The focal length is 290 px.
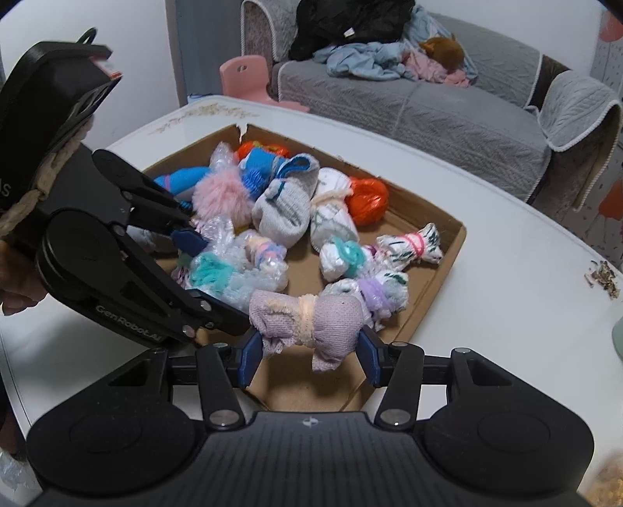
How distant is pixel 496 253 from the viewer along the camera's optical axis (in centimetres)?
26.3

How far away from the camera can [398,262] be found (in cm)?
22.3

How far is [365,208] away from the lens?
0.250 meters

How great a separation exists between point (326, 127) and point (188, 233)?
1.022 feet

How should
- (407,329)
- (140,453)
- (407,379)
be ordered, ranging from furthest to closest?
(407,329) → (407,379) → (140,453)

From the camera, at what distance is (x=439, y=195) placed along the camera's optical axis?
31.5cm

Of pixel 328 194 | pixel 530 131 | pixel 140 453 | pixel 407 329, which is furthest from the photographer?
pixel 530 131

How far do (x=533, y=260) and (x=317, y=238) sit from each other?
0.249 meters

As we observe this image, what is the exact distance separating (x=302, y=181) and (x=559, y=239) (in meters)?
0.348

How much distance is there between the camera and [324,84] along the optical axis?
861 millimetres

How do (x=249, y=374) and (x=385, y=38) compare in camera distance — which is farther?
(x=385, y=38)

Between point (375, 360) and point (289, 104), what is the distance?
1083 mm

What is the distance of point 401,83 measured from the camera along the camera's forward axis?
31.51 inches

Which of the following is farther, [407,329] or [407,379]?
[407,329]

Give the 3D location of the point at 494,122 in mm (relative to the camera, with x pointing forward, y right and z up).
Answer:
(681, 558, 463)

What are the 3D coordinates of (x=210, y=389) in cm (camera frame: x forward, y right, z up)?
(6.9, -2.7, -3.1)

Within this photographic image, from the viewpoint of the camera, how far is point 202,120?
44.3 centimetres

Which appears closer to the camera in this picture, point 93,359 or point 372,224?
point 93,359

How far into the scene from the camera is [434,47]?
0.749 meters

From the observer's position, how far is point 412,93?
0.767m

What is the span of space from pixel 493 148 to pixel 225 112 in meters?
0.749

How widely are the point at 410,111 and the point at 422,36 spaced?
1.277 ft

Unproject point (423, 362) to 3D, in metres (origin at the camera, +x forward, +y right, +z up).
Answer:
(0.087, 0.036, -0.029)
